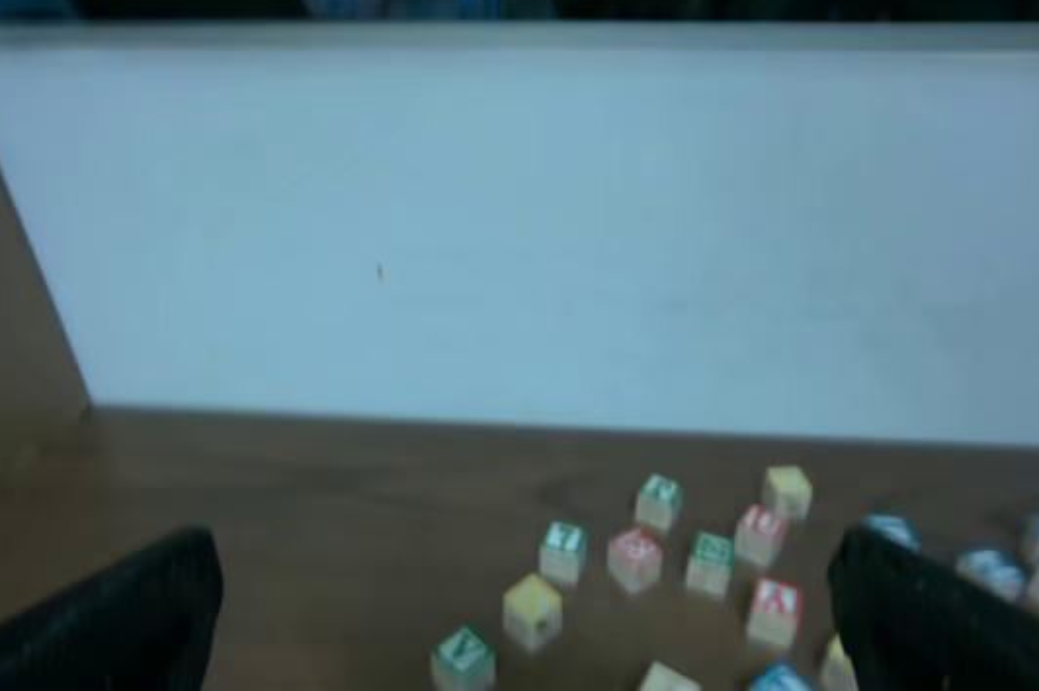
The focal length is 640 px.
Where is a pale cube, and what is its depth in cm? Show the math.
Position in the image: (461, 660)
Edges: (432, 658), (493, 658)
Size in pixels = 493 - 432 = 61 px
True size ≈ 3.9 cm
Distance from the camera = focal length · true size / size in pixels = 640 · 3.9 / 61 = 40.9 cm
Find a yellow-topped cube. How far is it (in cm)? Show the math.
Position in the image: (530, 602)
Edges: (509, 589), (555, 635)
Size in pixels = √((555 - 509)² + (635 - 589)²) = 65 px
True size ≈ 4.5 cm
Distance from the camera = focal length · true size / size in pixels = 640 · 4.5 / 65 = 44.3 cm
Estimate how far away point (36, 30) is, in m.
0.540
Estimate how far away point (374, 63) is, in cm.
51.8
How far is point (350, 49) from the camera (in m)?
0.513
